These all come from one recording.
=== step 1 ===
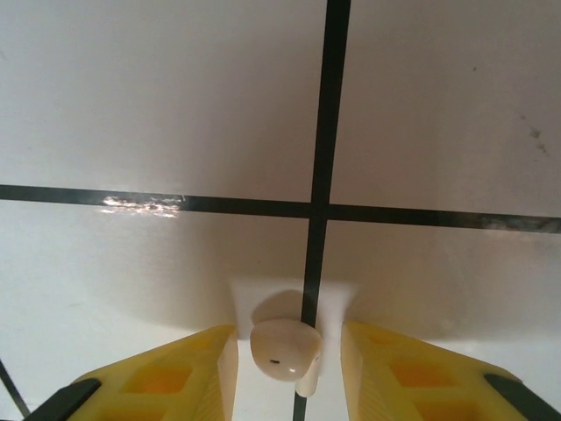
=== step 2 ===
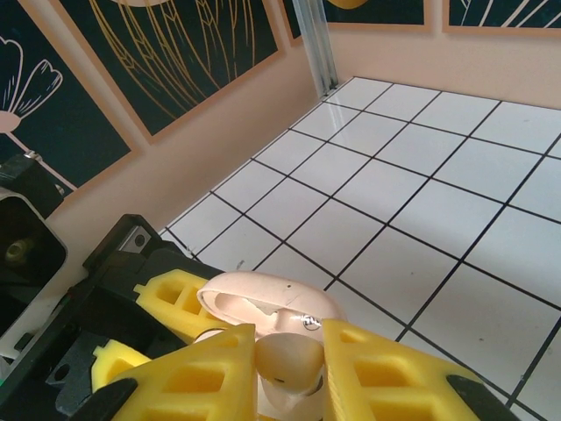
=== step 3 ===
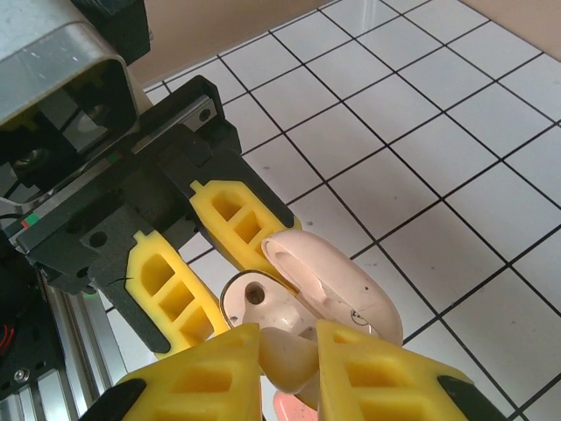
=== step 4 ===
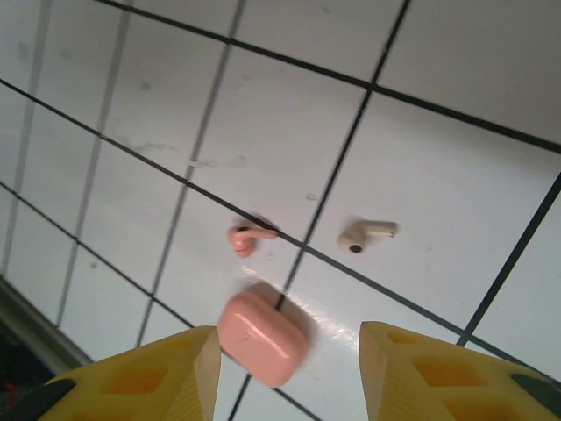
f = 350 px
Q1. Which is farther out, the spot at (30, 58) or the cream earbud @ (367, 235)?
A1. The spot at (30, 58)

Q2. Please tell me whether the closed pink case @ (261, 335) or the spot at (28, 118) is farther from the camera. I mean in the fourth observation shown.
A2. The spot at (28, 118)

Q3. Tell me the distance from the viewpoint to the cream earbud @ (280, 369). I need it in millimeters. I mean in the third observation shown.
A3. 85mm

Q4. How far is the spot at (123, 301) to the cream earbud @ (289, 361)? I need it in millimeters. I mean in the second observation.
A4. 89mm

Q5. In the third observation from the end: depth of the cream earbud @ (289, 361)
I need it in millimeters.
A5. 87mm

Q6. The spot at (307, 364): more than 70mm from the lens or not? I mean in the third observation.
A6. Yes

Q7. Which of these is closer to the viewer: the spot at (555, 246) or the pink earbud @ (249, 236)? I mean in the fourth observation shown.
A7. The spot at (555, 246)

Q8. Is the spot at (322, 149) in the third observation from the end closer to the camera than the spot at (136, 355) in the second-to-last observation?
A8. No

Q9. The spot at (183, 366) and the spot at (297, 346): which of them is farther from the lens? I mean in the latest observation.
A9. The spot at (297, 346)

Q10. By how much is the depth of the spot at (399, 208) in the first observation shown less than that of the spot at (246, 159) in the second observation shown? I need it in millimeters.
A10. 591mm

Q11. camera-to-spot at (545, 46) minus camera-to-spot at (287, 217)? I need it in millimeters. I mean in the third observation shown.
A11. 382mm

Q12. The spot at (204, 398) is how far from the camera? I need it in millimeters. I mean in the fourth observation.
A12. 78mm

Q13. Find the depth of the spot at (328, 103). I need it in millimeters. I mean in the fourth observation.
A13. 200mm

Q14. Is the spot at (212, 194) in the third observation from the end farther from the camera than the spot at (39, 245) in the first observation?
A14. Yes

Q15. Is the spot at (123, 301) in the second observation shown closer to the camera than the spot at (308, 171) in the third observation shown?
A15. Yes

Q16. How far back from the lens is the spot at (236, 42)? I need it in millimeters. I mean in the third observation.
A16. 588mm

